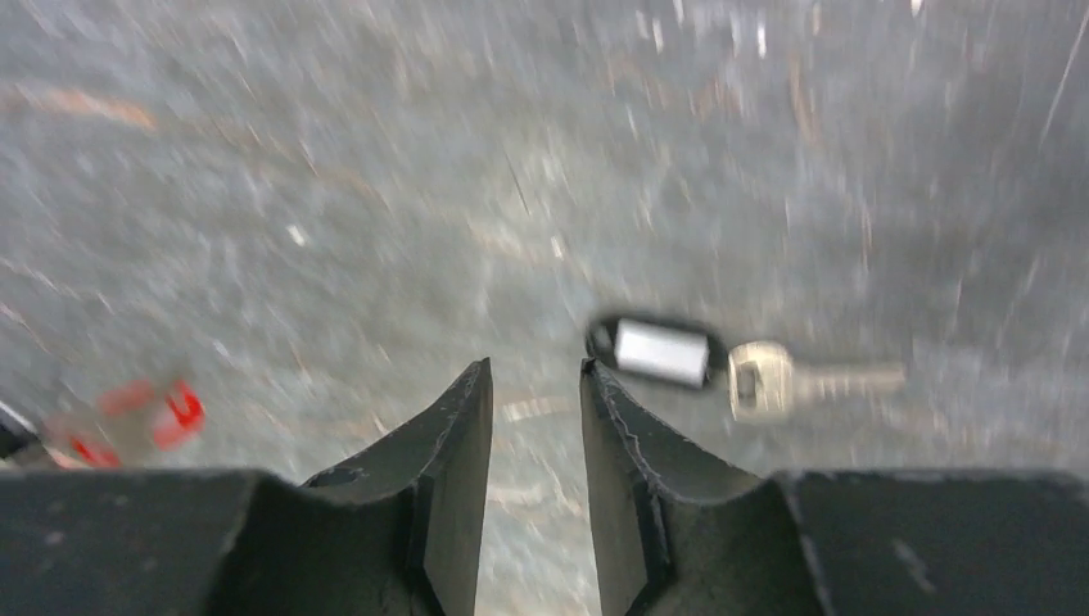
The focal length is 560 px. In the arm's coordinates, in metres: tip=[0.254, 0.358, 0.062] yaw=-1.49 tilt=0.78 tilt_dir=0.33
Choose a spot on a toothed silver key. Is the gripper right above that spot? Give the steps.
Toothed silver key: at (773, 384)
Where the gripper would land: (570, 338)
Error right in the picture ≈ 0.069 m
Error up in the picture ≈ -0.013 m
Picture right, in the arm's axes = (cos(yaw), sin(yaw)) = (cos(-1.49), sin(-1.49)) = (0.081, -0.997)
Picture up, in the arm's axes = (-sin(yaw), cos(yaw)) = (0.997, 0.081)
Move = error right · picture right + error up · picture up = 0.069 · (0.081, -0.997) + (-0.013) · (0.997, 0.081) = (-0.007, -0.070) m
Goal = tip + move = (0.254, 0.358) + (-0.007, -0.070) = (0.247, 0.288) m
Distance to move = √((-0.007)² + (-0.070)²) = 0.070 m
Lined up (within 0.02 m)? 0.070 ≥ 0.02, so no
